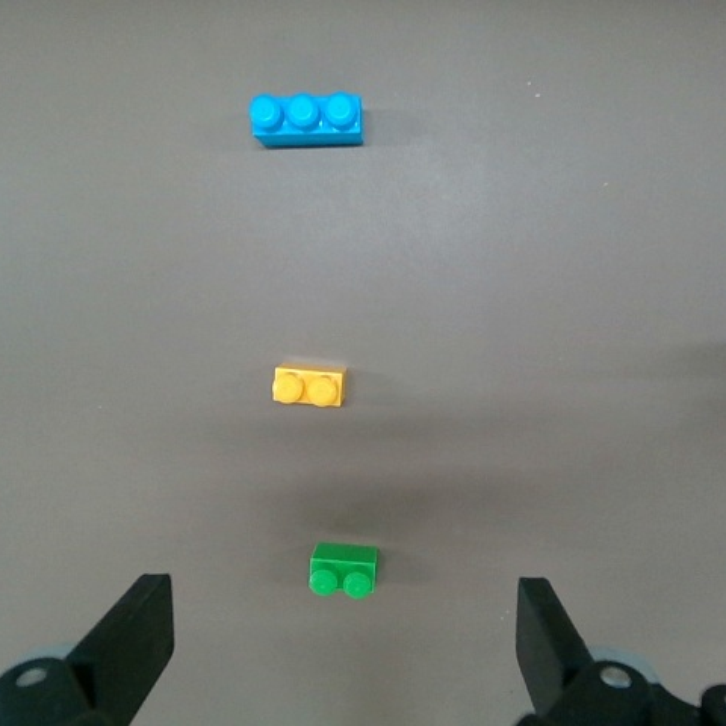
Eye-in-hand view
### So if I just push forward from here, do I pass within 4.2 cm of the yellow block located at <300, 384>? Answer yes or no.
No

### What planar nudge makes the fingers point straight at the blue three-stud brick located at <300, 120>? Use a full sentence.
Before approaching the blue three-stud brick located at <300, 120>, the arm must first move 6.2 cm to the left and 24.5 cm up.

### Compared with the jaws, is the green brick located at <338, 566> on the left or the right? Use a full sentence.
The green brick located at <338, 566> is positioned to the gripper's left.

